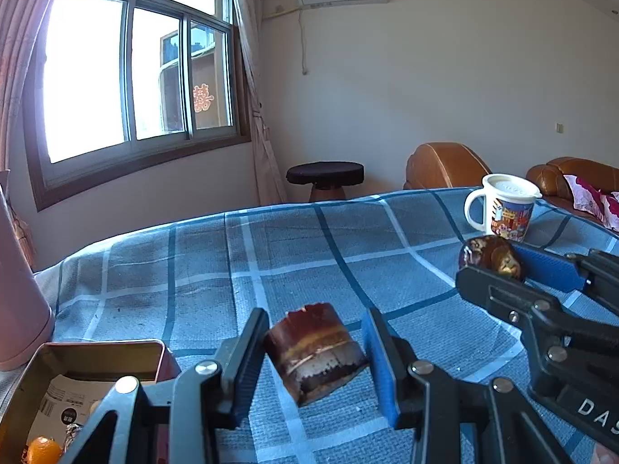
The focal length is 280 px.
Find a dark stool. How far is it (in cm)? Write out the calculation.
Position in the image: (324, 175)
Edges: (290, 183), (364, 179)
Size in the image = sqrt((364 - 290)^2 + (183 - 179)^2) = 74 px
Physical size: about 55.8 cm
Distance from the camera = focal length * physical size / size in the image = 280 * 55.8 / 74 = 211.1 cm
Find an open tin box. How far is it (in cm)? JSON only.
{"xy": [96, 369], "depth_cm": 16.4}
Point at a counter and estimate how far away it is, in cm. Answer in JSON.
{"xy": [313, 252], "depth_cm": 34.4}
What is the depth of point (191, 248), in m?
0.330
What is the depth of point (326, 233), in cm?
36.7
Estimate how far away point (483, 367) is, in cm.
17.6
